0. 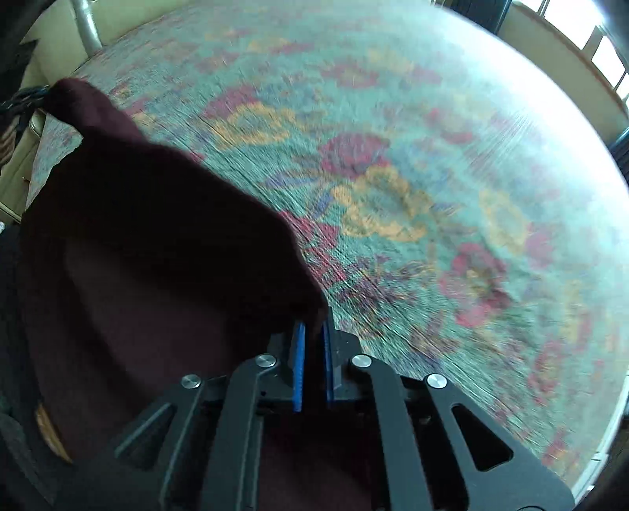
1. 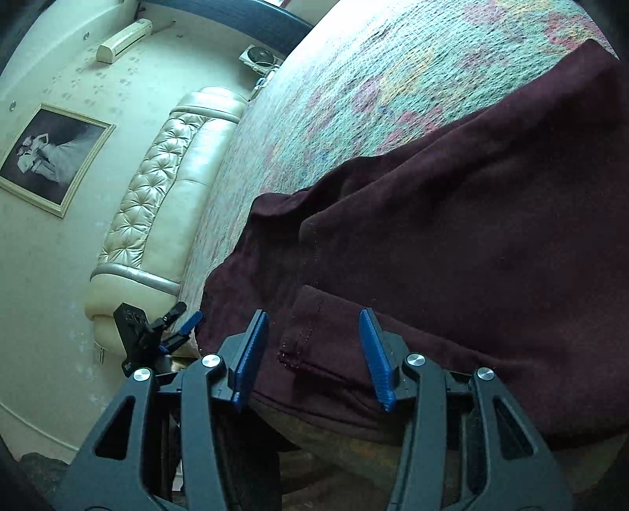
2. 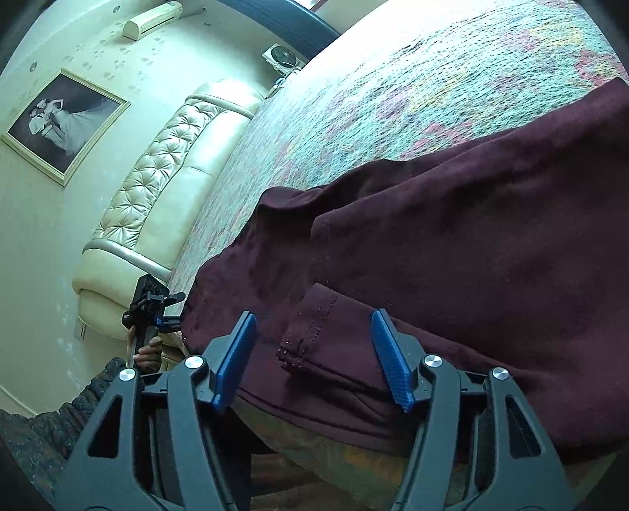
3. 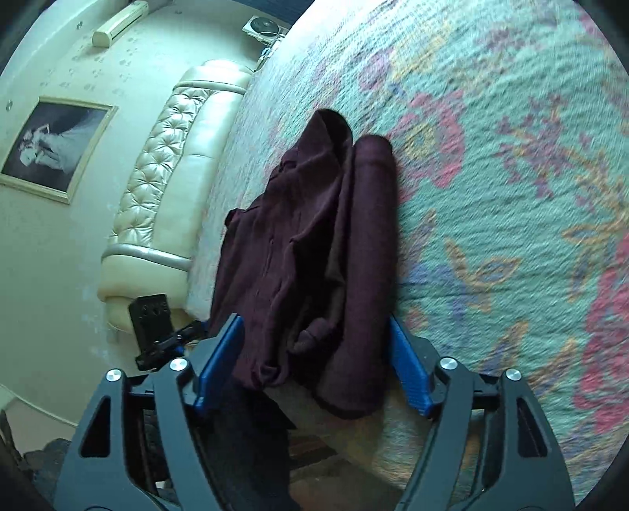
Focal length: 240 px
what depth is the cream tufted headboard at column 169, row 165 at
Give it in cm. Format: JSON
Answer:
{"result_cm": 111.9}
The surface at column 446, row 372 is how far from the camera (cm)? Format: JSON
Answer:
{"result_cm": 6.6}
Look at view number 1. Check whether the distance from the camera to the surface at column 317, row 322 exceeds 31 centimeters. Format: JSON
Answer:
{"result": false}
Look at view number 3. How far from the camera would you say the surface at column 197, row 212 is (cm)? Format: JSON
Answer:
{"result_cm": 114.1}
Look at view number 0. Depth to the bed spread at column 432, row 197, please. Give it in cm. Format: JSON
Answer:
{"result_cm": 20.4}
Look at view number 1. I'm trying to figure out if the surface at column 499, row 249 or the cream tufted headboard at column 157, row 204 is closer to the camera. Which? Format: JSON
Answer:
{"result": "surface at column 499, row 249"}
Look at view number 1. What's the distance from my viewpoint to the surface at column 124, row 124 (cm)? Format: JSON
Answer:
{"result_cm": 123.7}
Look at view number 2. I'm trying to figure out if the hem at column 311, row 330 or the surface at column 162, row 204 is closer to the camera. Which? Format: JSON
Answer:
{"result": "hem at column 311, row 330"}
